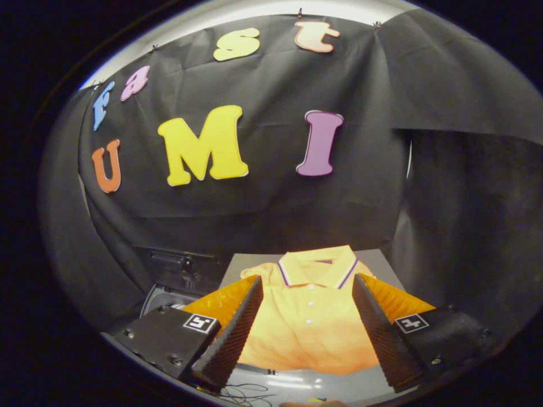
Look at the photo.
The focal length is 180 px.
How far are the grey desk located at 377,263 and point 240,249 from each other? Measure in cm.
61.6 cm.
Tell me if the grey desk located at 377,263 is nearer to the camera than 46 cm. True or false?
True.
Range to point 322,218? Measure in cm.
72.2 cm.
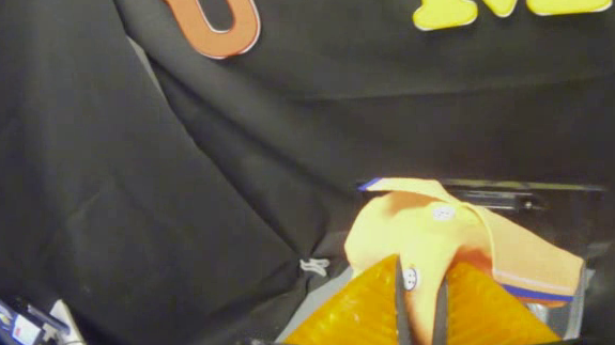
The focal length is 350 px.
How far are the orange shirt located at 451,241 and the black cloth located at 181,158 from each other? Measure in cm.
96.2 cm.
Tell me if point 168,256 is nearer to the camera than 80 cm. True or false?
False.
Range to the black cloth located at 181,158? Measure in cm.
98.5 cm.
